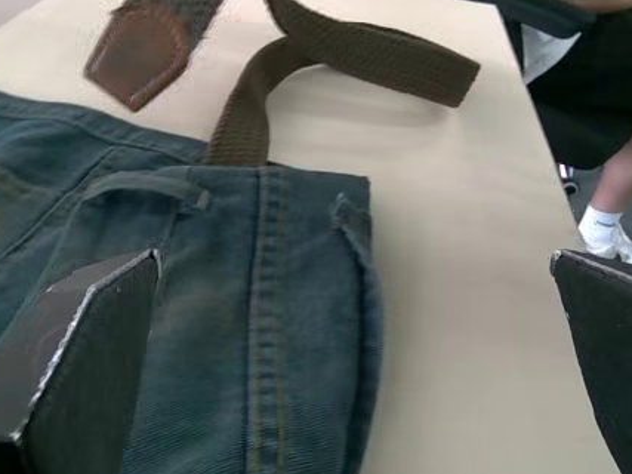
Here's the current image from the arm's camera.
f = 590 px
For the spot at [310, 356] versus the spot at [373, 120], closer to the camera is the spot at [310, 356].
In the real scene, the spot at [247, 465] and the spot at [34, 55] are separated by 13.4 in, point to point.
The camera is separated from the spot at [247, 465] by 6.8 in.
In camera coordinates, the spot at [567, 308] has a depth of 3.9 in.
